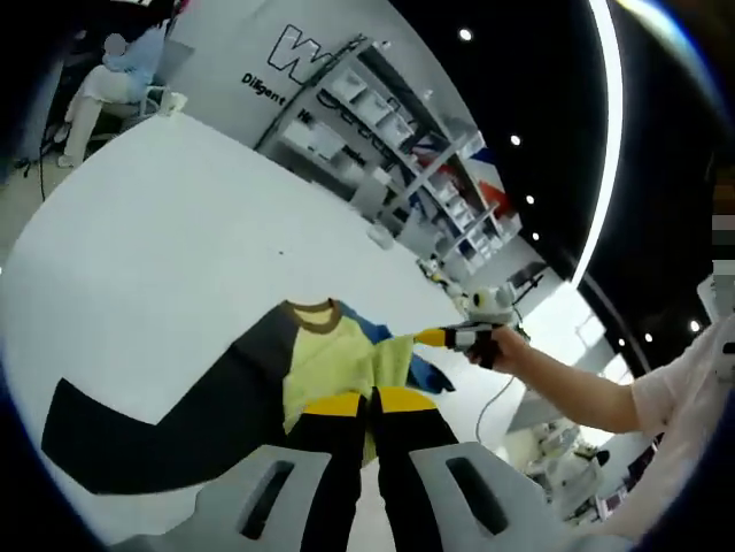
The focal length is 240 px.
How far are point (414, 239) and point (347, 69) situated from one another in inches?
59.89

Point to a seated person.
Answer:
[109,74]

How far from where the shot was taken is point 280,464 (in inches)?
1.93

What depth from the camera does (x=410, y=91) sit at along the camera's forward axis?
181.6 cm

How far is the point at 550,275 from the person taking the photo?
4873 millimetres

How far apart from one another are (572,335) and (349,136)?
232.66 inches

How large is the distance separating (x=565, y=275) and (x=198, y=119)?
7260 mm

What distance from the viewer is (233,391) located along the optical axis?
0.210m

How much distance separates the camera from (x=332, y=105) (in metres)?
2.100

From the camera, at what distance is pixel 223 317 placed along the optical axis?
270 millimetres

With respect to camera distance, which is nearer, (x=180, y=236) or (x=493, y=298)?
(x=180, y=236)

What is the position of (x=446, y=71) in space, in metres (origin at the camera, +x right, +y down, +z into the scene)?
(0.979, -2.680, 2.272)

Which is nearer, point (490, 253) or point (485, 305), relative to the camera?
point (485, 305)

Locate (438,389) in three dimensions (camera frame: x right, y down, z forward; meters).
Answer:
(0.163, 0.281, 0.542)

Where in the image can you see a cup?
[173,101]

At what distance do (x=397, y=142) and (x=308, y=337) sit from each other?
7.454ft

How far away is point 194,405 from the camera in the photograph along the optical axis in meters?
0.164

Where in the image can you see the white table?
(149, 230)

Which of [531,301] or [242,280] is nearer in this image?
[242,280]

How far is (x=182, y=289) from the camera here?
241 millimetres
